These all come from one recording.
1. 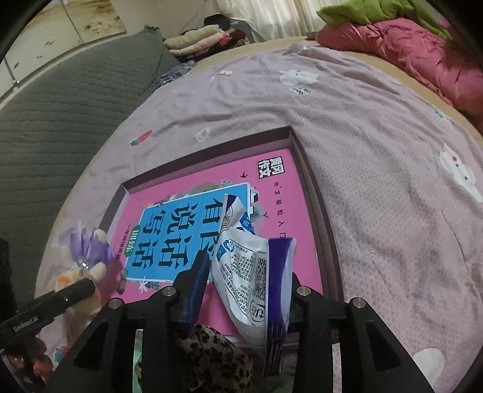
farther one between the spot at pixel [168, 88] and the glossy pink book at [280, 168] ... The spot at pixel [168, 88].
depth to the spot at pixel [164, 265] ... 18 centimeters.
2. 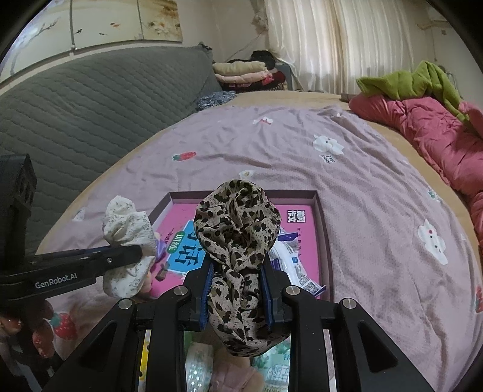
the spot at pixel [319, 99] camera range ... 103 centimeters.
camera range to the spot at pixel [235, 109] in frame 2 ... 89 centimeters.
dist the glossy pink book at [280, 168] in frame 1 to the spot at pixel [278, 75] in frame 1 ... 33 centimeters.
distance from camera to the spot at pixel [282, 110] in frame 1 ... 26 centimeters.
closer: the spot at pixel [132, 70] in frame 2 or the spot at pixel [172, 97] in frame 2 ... The spot at pixel [132, 70] in frame 2.
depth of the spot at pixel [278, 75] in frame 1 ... 37 centimeters.
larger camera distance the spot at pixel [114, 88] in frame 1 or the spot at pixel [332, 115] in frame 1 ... The spot at pixel [114, 88] in frame 1.
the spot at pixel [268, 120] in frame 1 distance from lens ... 27 centimeters.
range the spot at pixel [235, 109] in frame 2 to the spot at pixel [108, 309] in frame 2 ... 98 centimeters.
